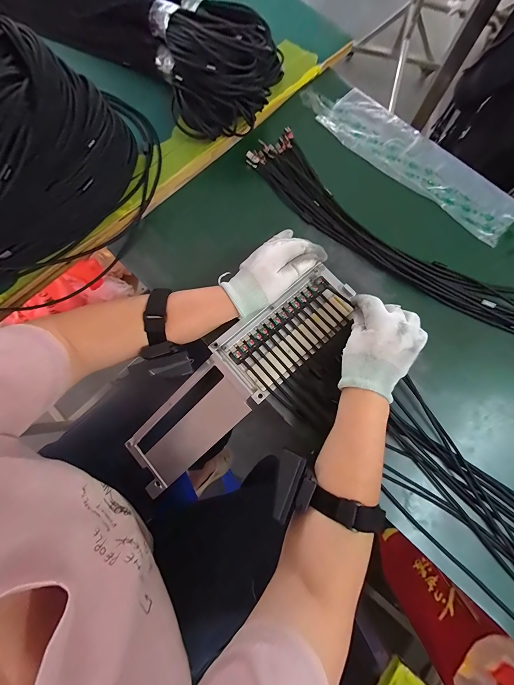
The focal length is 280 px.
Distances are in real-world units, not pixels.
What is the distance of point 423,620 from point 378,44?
2.320 m

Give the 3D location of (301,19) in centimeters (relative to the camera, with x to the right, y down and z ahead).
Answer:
(7.9, -57.6, 49.8)

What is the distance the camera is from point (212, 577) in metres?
0.400

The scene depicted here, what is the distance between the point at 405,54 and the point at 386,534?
1.891m

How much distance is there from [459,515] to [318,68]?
2.342 feet

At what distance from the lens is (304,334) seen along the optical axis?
380 mm

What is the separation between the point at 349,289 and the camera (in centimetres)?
39.0

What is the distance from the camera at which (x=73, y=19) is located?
18.88 inches

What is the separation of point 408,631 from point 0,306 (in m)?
1.394

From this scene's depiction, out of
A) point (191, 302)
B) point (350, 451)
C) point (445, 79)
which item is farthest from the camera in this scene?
point (445, 79)

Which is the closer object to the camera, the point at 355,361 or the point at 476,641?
the point at 355,361

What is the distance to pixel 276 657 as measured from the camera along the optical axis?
211mm

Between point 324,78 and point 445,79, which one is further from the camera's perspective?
point 445,79

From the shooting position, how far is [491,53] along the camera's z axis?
20.25 inches

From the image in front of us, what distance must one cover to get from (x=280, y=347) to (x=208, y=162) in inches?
12.57

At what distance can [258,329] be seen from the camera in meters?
0.380

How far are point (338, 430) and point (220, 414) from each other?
0.148 metres

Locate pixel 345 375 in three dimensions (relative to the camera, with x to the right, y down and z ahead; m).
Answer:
(0.099, 0.036, 0.312)

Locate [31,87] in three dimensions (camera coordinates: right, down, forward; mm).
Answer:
(-249, -282, 308)

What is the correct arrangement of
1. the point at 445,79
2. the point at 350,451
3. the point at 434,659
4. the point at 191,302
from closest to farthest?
the point at 350,451 < the point at 191,302 < the point at 434,659 < the point at 445,79

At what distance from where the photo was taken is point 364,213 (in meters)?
0.485

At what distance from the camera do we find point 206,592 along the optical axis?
1.275 feet

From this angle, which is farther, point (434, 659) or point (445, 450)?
point (434, 659)
